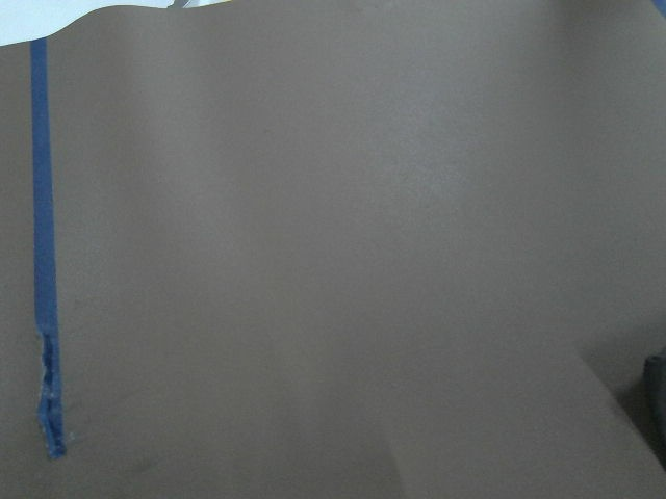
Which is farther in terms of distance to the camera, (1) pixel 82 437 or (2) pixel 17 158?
(2) pixel 17 158

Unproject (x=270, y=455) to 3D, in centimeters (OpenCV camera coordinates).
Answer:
(-2.6, 8.2, 19.6)

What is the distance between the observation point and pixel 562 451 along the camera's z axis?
19.6cm

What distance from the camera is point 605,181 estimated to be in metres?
0.256

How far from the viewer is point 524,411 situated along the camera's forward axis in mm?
203

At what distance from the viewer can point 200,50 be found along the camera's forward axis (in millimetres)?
303

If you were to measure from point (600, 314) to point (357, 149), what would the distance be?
0.146 m

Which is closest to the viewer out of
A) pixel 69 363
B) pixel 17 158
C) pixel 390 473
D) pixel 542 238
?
pixel 390 473

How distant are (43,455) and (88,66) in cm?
22.4

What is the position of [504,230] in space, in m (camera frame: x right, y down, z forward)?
(0.086, -0.011, 0.243)

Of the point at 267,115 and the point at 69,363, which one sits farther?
the point at 267,115

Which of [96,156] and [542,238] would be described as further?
[96,156]

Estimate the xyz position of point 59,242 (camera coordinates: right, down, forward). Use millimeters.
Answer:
(-136, -5, 241)

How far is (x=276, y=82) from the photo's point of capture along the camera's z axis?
0.290 m

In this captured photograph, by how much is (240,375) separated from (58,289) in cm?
9.9

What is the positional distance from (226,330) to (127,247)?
0.068m

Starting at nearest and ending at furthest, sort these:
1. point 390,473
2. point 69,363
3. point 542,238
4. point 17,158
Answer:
point 390,473 → point 69,363 → point 542,238 → point 17,158

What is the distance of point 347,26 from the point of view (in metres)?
0.312

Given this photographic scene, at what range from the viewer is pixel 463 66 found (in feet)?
0.971

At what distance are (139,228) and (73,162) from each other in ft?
0.197

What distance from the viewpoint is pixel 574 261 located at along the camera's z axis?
9.26 inches

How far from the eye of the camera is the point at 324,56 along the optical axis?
0.985 ft

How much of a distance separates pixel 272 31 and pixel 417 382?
235mm
